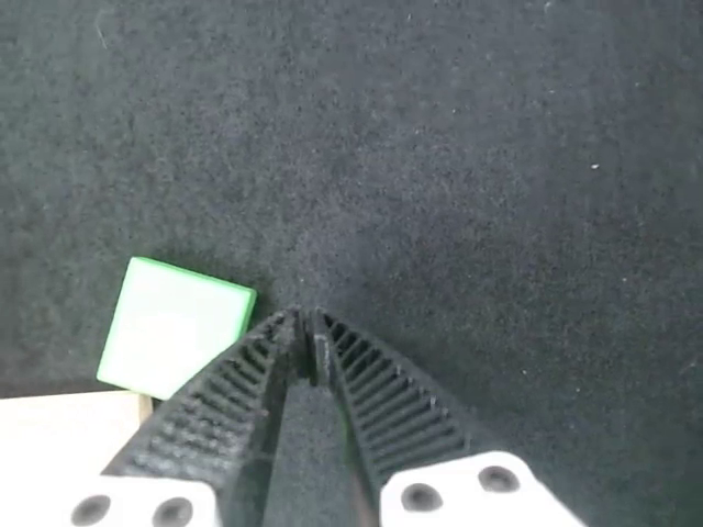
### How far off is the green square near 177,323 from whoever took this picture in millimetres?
137 millimetres

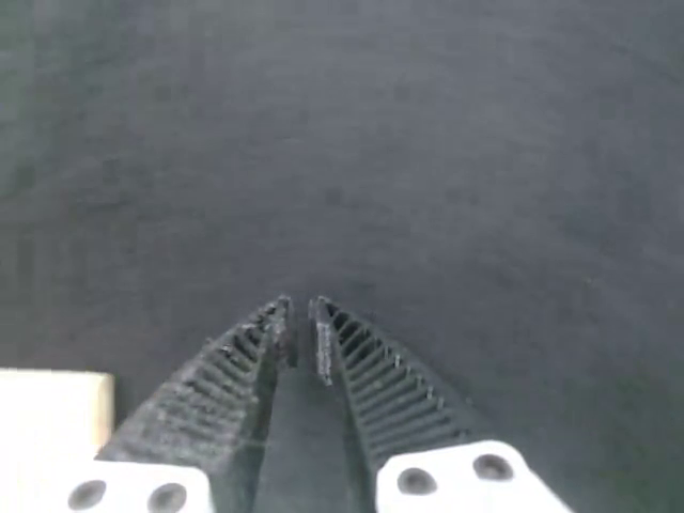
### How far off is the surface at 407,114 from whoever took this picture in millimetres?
129 millimetres

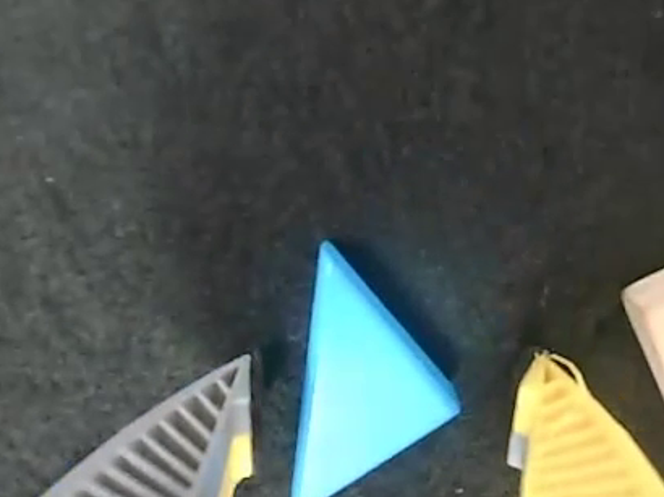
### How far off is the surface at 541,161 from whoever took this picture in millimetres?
103 millimetres

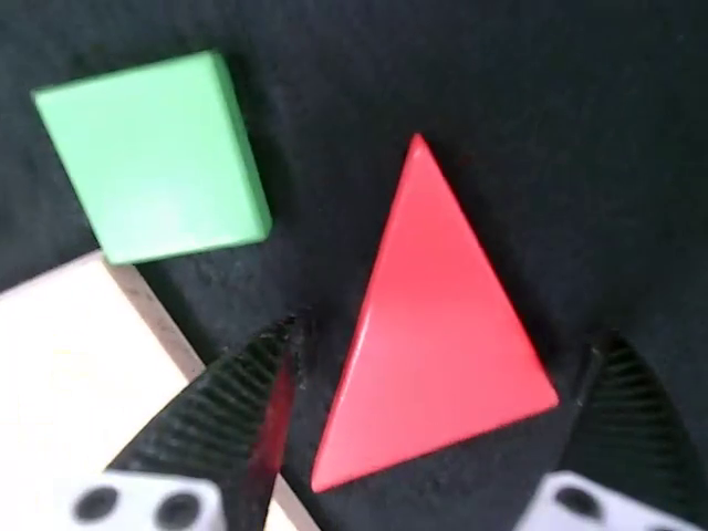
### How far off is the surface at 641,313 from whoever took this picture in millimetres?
114 millimetres

